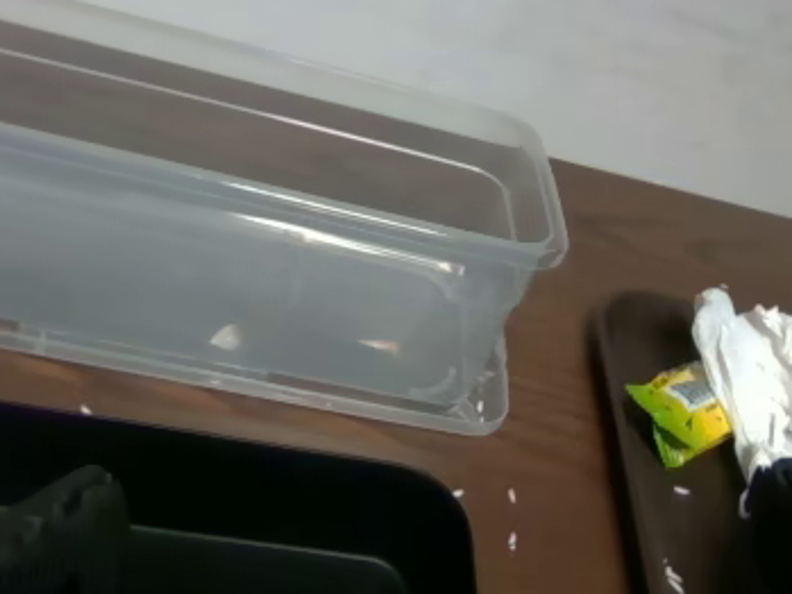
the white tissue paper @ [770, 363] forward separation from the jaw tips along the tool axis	9 in
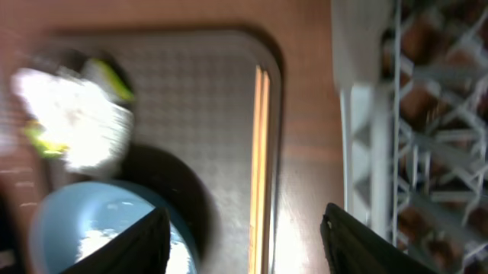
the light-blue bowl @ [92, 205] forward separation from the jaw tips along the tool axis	7 in
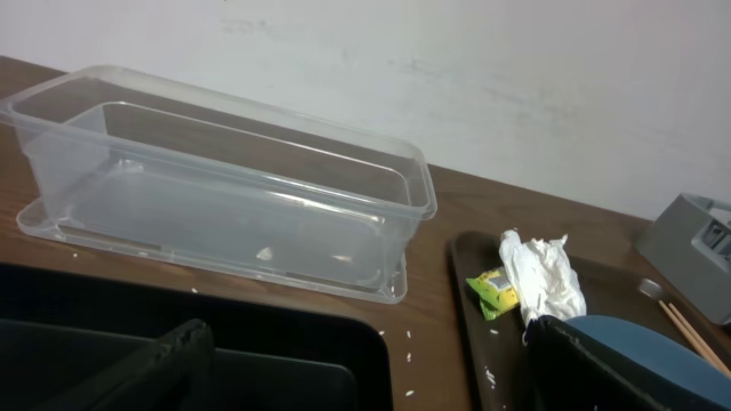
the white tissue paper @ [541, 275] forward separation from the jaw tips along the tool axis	9 in
